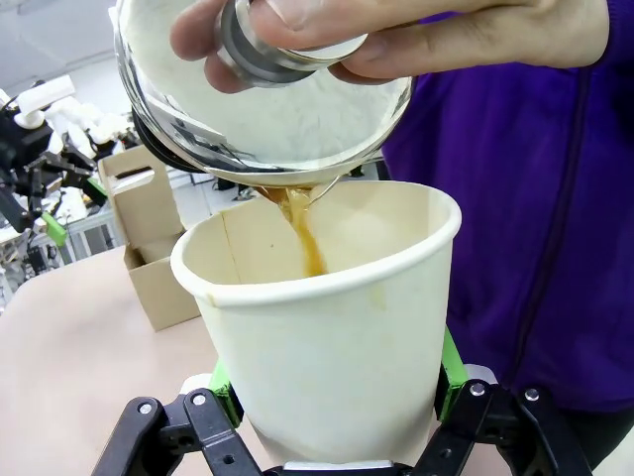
1. Estimate, in the real 3D scene, the distance from the spot at pixel [61, 174] to the spot at pixel [130, 161]. In mm, please. A rough figure will do. Spell it out.
ninety-eight millimetres
2. Find the depth of the spot at pixel [115, 85]. In mm, please. A rough figure will do. Spell it out.
four thousand eight hundred fifty-nine millimetres
3. Depth reading at the spot at pixel [83, 430]? In mm, please. A rough figure will do. Spell it out.
two hundred seventy-two millimetres
4. Please report the distance between the lens and the spot at pixel [30, 270]. In mm, please. A rough figure will do. Spell it out.
one thousand seven hundred thirty-nine millimetres
5. Estimate the camera's range to the spot at pixel [77, 376]. In mm, please. A rough figure will do. Spell it out.
three hundred fifty-one millimetres
6. Which is more close to camera, the spot at pixel [130, 161] or the spot at pixel [55, 255]?
the spot at pixel [130, 161]
7. What's the camera's distance to the spot at pixel [61, 174]? In mm, please. A rough figure will do. Spell it out.
three hundred seventy-two millimetres
8. Give the 3D distance separating the spot at pixel [83, 430] and the spot at pixel [30, 270]. In mm, please. A rough figure will do. Spell it out.
two thousand one hundred forty millimetres
